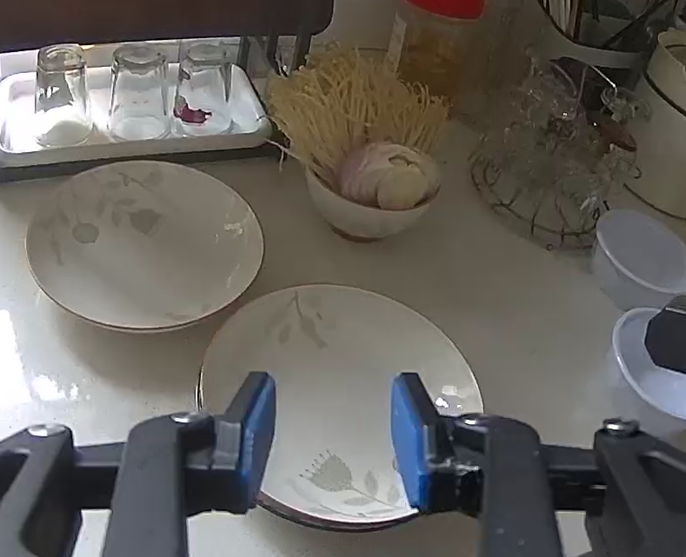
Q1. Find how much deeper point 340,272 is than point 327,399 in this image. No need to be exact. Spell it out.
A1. eleven centimetres

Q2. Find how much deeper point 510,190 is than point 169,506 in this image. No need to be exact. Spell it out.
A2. fifty-six centimetres

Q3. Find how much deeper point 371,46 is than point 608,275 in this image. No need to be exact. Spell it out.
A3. seventeen centimetres

